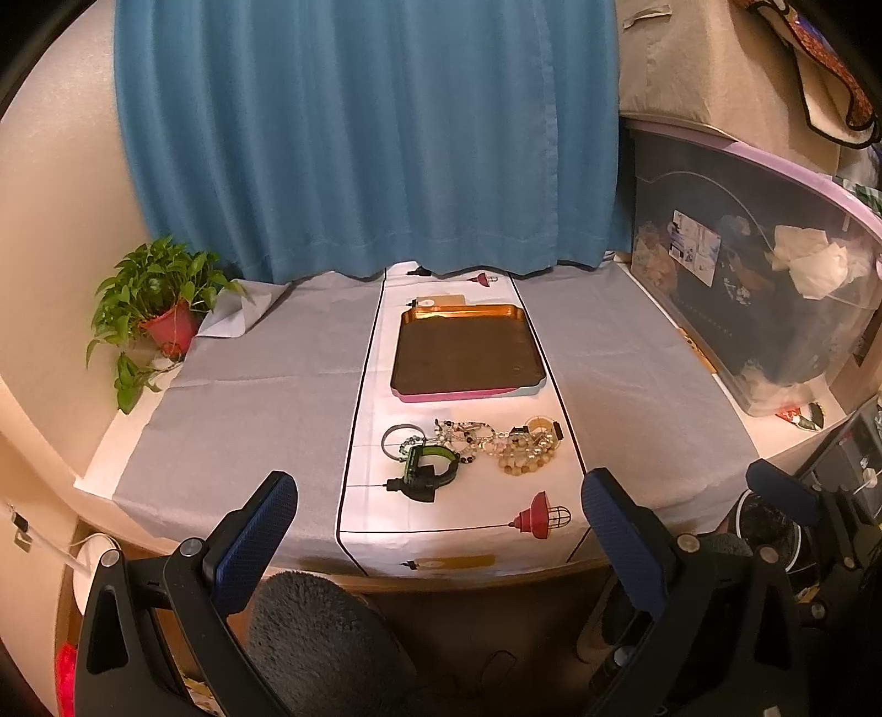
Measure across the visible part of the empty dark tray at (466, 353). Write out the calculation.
Real span ≈ 26.6 cm
Opposite edges: (395, 352), (540, 352)
Span in the image = 540 − 395 = 145 px
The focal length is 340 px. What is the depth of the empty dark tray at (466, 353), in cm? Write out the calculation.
Distance = focal length × real span / span in the image = 340 × 26.6 / 145 = 62.4 cm
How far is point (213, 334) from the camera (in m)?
0.721
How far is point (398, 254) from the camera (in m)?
0.860
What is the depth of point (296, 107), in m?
0.559
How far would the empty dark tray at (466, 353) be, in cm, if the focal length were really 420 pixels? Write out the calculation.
Distance = focal length × real span / span in the image = 420 × 26.6 / 145 = 77.0 cm
